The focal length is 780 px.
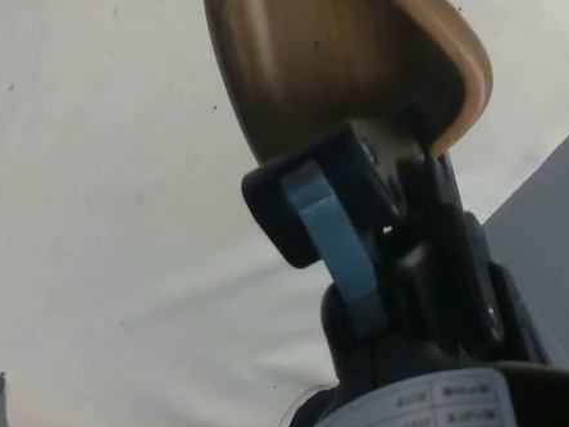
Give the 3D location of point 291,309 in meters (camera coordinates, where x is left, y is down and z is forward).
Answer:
(-0.007, 0.096, 0.775)

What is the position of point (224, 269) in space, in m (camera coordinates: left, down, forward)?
(0.051, 0.048, 0.668)

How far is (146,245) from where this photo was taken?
59.6cm

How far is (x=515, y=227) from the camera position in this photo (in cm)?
150.1

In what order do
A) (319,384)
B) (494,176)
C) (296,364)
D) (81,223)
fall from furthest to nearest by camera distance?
1. (319,384)
2. (296,364)
3. (494,176)
4. (81,223)

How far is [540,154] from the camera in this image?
28.91 inches

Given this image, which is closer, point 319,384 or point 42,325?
point 42,325

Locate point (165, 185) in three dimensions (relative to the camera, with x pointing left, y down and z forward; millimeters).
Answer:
(83, -20, 553)

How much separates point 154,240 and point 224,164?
86 millimetres

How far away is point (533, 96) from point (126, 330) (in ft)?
1.312

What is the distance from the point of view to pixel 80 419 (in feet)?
2.522

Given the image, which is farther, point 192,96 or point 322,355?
point 322,355

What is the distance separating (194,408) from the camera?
862 millimetres

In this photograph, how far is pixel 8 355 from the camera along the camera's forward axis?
0.633m

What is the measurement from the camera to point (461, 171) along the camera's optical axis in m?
0.702

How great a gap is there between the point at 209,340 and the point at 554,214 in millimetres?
905

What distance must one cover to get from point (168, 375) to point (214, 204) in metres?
0.255

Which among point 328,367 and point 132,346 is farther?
point 328,367

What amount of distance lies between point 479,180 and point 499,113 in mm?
88

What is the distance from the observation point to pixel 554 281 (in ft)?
4.689

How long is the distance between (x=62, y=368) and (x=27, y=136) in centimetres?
28.2

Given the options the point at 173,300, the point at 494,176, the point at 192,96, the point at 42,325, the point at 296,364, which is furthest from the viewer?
the point at 296,364

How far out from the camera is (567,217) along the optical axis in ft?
4.661
